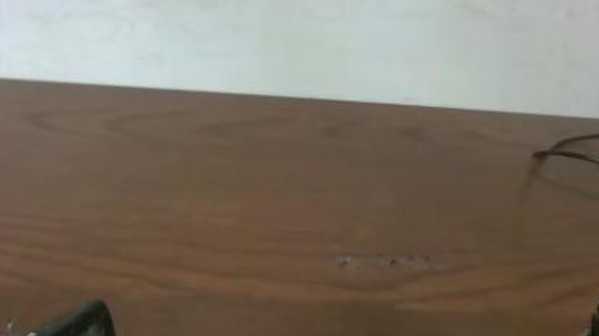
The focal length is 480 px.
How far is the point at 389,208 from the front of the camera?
1.364 ft

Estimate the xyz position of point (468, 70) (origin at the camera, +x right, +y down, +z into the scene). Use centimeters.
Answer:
(21.3, -12.2, 58.3)

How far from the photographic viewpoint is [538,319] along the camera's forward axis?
30.7 cm

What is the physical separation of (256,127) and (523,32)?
34.0 centimetres

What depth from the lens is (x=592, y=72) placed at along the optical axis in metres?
0.57

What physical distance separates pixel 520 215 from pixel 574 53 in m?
0.28

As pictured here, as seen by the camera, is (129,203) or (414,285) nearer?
(414,285)

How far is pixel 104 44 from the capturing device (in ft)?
2.01

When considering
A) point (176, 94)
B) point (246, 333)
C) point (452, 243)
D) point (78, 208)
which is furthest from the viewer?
point (176, 94)

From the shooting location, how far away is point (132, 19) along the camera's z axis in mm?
592

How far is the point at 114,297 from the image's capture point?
1.064 feet

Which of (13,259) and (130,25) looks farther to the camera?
(130,25)

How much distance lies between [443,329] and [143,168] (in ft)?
1.02

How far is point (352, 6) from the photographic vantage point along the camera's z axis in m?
0.56

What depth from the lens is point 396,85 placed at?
60.0cm

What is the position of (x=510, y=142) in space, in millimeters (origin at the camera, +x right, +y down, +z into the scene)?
(245, -30, 530)

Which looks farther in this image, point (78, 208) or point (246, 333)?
point (78, 208)

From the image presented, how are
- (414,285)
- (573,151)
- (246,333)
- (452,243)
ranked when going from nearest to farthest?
(246,333), (414,285), (452,243), (573,151)

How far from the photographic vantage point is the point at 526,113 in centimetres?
60.2

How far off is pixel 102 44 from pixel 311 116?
275mm

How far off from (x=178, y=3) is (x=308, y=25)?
155 mm

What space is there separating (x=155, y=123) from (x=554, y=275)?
1.408ft

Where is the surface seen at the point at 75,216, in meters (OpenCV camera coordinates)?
(-0.181, 0.040, 0.400)
